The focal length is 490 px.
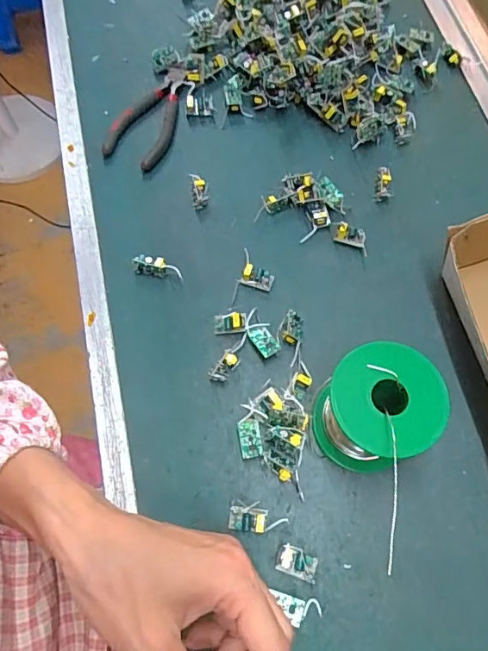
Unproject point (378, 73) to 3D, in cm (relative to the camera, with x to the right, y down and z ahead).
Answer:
(12.8, -23.9, 46.5)

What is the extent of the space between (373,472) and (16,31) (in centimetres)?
161.8

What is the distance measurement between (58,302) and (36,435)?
96.2 centimetres

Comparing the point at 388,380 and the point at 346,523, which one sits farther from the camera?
the point at 346,523

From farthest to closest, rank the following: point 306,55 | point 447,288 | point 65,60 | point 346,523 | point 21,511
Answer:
point 65,60
point 306,55
point 447,288
point 346,523
point 21,511

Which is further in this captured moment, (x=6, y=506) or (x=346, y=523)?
(x=346, y=523)

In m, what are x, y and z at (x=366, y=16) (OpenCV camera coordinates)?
(0.116, -0.292, 0.465)

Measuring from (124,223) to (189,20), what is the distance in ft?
0.749

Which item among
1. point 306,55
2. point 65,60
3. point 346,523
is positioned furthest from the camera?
point 65,60

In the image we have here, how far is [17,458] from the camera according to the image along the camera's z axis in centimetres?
26.8

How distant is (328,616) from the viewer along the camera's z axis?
0.985 ft

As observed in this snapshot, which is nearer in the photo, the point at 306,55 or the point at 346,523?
the point at 346,523

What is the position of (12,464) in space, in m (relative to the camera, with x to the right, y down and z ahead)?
(-0.124, 0.075, 0.266)

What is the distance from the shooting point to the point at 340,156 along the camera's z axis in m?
0.436

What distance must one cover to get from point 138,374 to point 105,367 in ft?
0.079

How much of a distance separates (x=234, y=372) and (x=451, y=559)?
0.623 feet

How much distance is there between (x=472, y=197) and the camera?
42.6cm

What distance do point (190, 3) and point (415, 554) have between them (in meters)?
0.544

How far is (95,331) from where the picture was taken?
0.372 meters

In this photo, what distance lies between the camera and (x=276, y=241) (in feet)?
1.328

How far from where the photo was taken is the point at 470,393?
352 mm

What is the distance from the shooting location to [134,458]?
0.336 meters

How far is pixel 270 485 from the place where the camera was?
33.2cm
